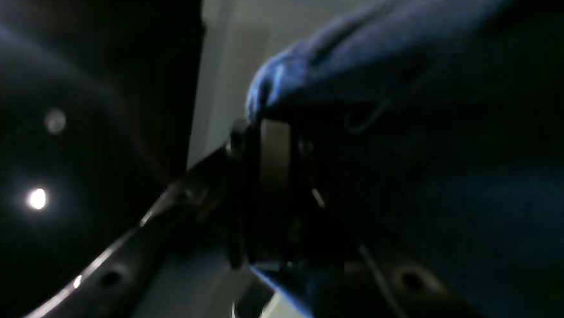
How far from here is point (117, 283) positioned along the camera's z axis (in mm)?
61

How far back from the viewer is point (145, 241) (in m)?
0.070

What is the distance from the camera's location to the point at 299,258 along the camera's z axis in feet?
0.334

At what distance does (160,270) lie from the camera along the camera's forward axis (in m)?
0.064

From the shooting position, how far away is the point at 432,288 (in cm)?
6.3

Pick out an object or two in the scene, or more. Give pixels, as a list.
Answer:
- t-shirt (461, 90)

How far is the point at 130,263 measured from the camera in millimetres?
64

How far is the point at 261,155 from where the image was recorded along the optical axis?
100 mm

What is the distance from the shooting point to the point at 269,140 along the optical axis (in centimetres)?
10.1
